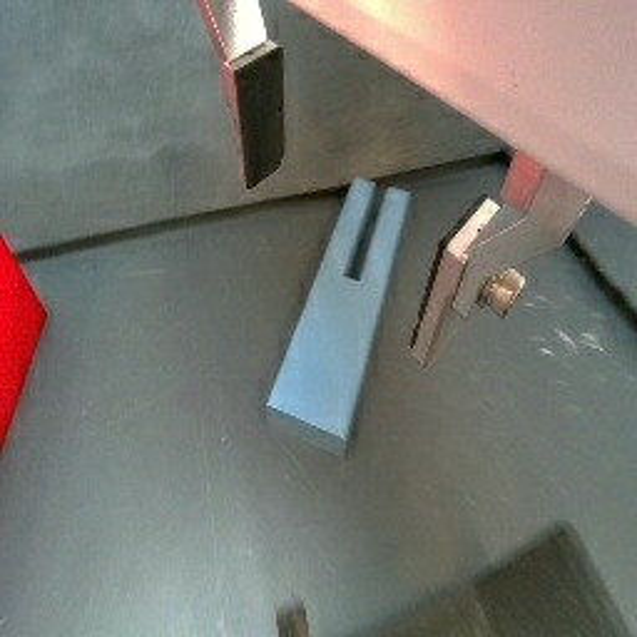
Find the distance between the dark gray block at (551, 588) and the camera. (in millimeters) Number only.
136
